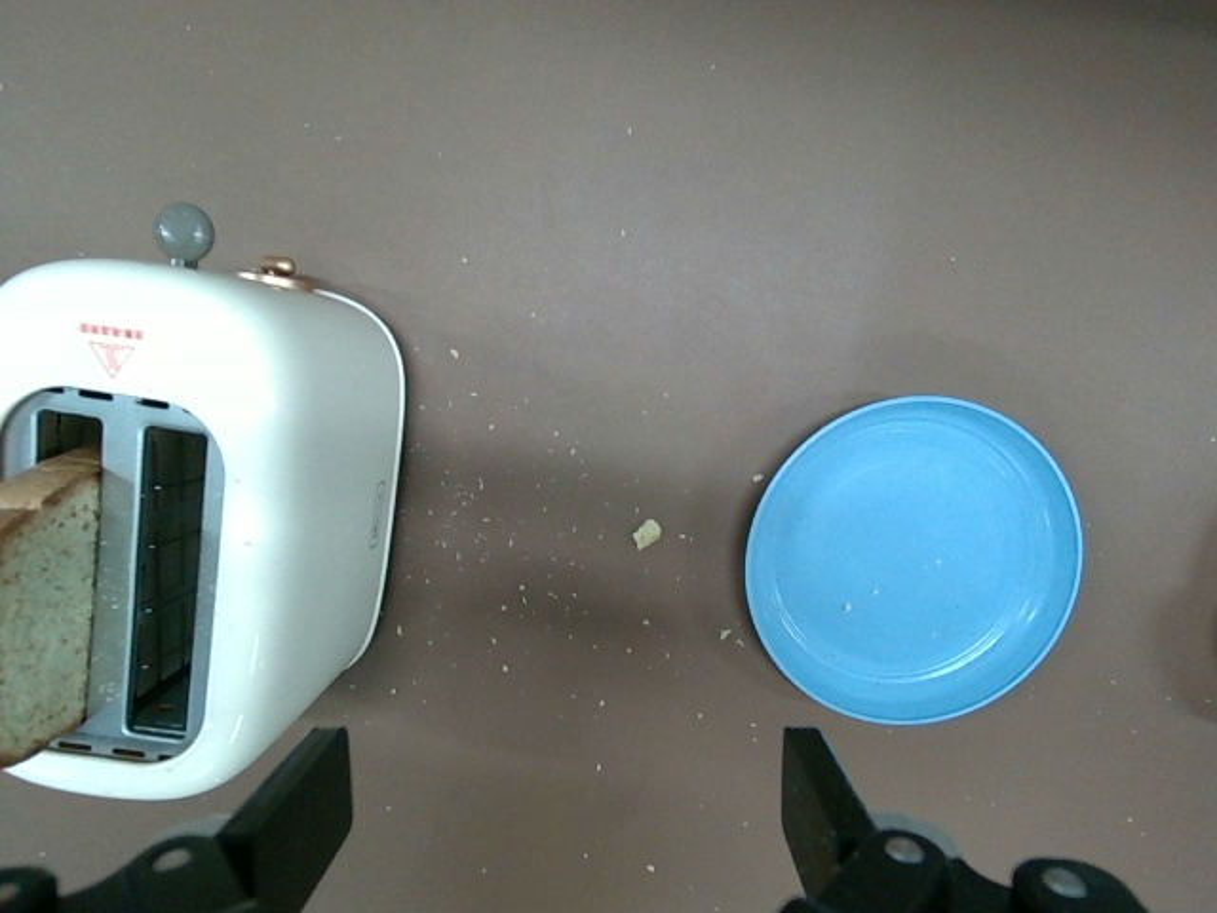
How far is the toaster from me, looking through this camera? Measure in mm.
280
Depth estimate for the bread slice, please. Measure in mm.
262
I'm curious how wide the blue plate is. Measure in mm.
198
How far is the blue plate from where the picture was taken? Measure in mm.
450
